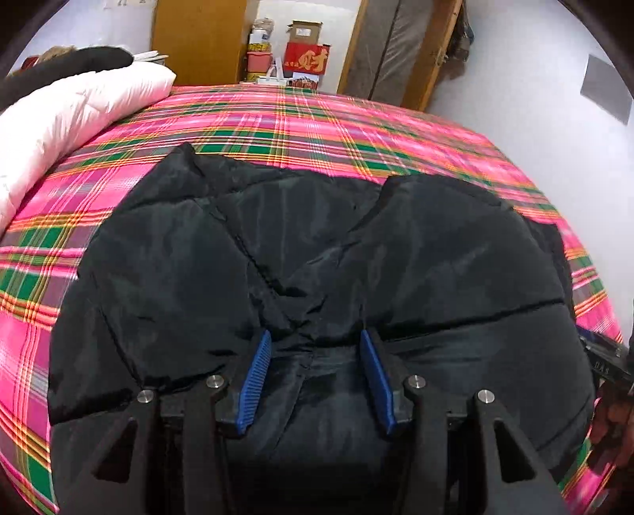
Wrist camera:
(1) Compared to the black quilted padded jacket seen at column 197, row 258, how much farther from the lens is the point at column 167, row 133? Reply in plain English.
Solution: Close to 25.5 cm.
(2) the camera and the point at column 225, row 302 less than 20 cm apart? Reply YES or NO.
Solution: YES
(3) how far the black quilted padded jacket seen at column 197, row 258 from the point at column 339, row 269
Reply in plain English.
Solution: Roughly 7.2 cm.
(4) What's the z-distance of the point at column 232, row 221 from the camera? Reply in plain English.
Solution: About 12.1 cm.
